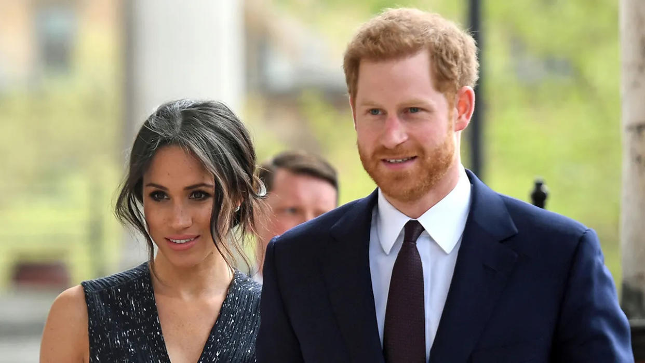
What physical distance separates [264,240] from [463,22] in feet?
61.2

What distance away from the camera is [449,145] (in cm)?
595

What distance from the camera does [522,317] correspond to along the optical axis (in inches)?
231

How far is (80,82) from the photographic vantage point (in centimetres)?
5953

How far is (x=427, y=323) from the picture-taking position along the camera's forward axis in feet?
19.8

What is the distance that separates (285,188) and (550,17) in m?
22.0

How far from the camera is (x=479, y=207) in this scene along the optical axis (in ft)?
20.4

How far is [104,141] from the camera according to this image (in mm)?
59750

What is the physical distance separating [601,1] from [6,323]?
39.3 feet

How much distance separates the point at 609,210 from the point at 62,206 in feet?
90.3

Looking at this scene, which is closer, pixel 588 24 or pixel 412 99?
pixel 412 99

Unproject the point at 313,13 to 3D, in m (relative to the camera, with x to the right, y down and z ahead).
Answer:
(-0.22, -4.07, 49.00)

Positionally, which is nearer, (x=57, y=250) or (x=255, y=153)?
(x=255, y=153)

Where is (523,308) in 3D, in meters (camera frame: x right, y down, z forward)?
(0.59, 0.37, 5.90)

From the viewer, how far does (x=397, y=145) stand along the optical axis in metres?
5.82

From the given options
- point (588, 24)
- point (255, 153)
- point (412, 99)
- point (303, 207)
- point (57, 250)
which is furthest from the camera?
point (57, 250)

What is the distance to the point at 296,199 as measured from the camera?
10281mm

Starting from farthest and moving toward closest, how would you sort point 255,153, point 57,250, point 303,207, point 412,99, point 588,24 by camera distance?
point 57,250 → point 588,24 → point 303,207 → point 255,153 → point 412,99

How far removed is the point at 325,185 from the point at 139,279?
2546 mm

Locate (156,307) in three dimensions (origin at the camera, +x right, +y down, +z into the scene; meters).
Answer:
(-0.65, 0.49, 7.95)

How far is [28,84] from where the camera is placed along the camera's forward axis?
61.2m

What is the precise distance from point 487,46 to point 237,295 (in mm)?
25105

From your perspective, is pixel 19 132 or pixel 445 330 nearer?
pixel 445 330
